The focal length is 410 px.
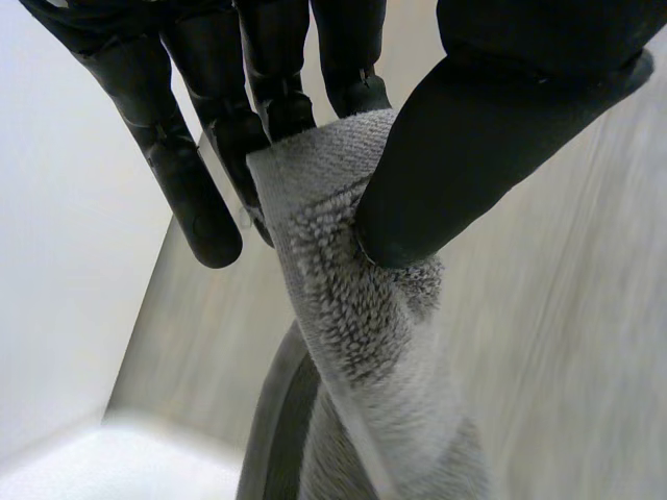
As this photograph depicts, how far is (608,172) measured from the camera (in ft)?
1.874

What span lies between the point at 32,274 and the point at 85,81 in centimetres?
19.4

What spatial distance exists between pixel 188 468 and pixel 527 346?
1.606ft

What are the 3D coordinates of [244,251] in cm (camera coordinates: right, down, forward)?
(-13.5, -0.3, 61.4)

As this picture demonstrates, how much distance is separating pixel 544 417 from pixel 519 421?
34mm

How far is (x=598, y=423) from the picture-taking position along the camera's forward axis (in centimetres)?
55.3

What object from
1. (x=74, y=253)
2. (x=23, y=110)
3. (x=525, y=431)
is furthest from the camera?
(x=525, y=431)

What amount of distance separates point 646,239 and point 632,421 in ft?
0.820

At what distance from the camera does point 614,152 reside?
1.877 ft

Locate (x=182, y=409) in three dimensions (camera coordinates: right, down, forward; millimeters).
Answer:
(-227, 235, 609)

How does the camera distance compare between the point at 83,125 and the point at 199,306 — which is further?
the point at 199,306

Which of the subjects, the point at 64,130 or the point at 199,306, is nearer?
the point at 64,130

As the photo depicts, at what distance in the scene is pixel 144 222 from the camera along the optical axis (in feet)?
1.806

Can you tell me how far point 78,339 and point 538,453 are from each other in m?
0.619

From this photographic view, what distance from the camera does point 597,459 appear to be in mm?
551

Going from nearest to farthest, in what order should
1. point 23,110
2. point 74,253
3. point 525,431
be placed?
point 23,110 < point 74,253 < point 525,431

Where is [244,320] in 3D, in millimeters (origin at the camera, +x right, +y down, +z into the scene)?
(-134, 99, 608)

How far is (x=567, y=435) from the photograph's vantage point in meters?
0.556

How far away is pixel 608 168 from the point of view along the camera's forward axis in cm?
57.2

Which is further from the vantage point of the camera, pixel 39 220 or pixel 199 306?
pixel 199 306

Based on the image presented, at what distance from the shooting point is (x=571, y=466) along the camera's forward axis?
1.817 feet

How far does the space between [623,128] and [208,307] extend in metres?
0.652

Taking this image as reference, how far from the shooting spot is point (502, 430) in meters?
0.565
